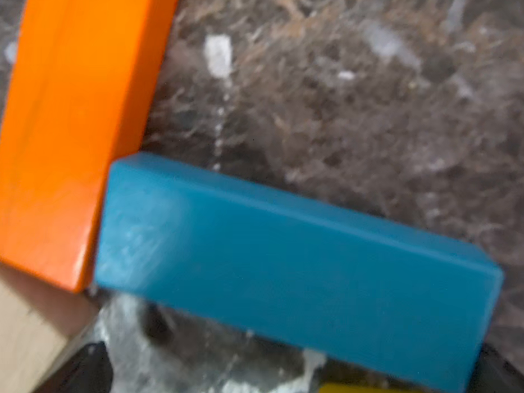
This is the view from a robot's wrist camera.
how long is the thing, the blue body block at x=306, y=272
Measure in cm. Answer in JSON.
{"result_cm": 8.8}

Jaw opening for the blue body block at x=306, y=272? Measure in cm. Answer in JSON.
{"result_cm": 3.0}

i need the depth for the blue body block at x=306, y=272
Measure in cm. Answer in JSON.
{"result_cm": 8.2}

